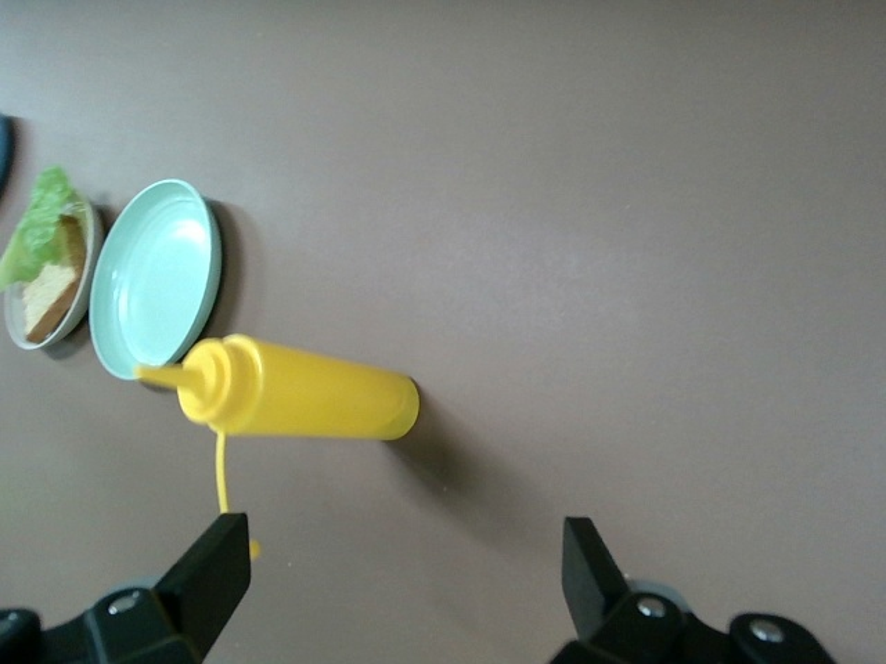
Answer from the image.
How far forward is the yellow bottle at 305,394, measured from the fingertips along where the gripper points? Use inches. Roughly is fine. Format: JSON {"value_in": 4}
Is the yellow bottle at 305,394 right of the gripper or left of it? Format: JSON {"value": "left"}
